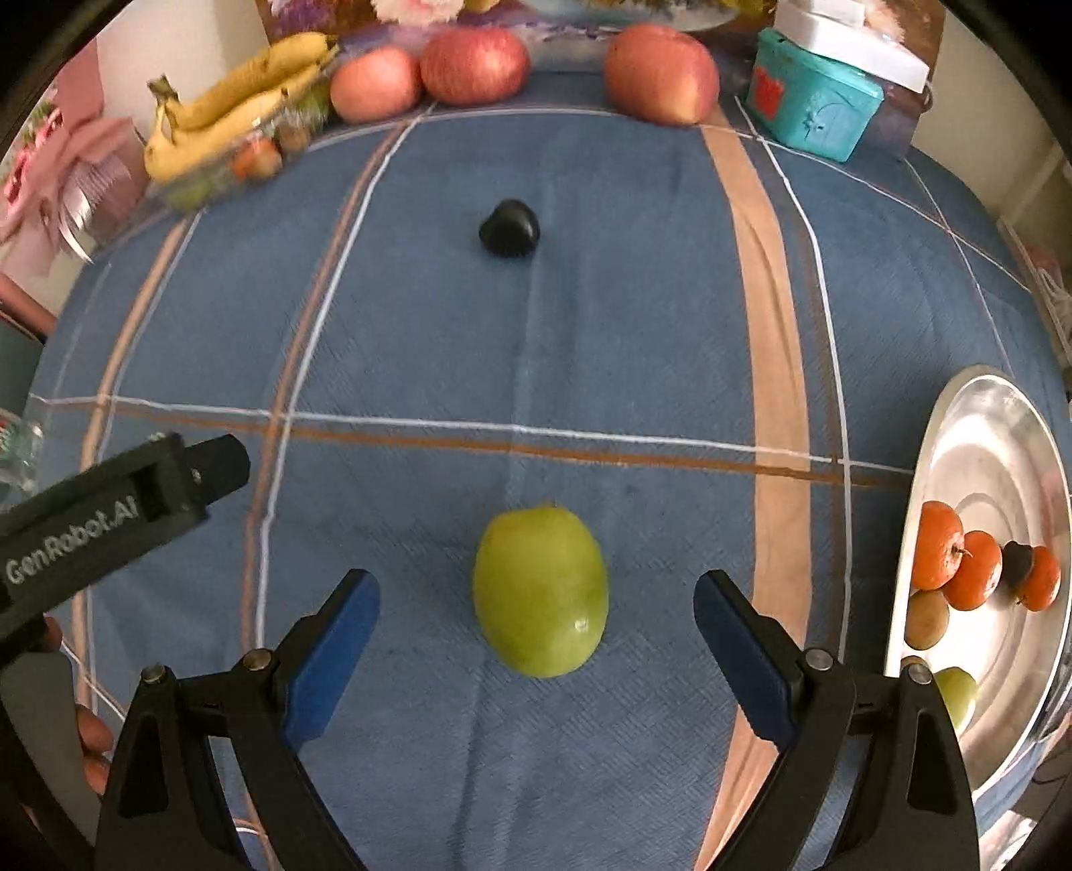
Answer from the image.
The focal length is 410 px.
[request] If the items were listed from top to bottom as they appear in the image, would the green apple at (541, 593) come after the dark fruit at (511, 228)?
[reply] yes
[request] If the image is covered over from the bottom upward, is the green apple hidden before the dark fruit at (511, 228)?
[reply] yes
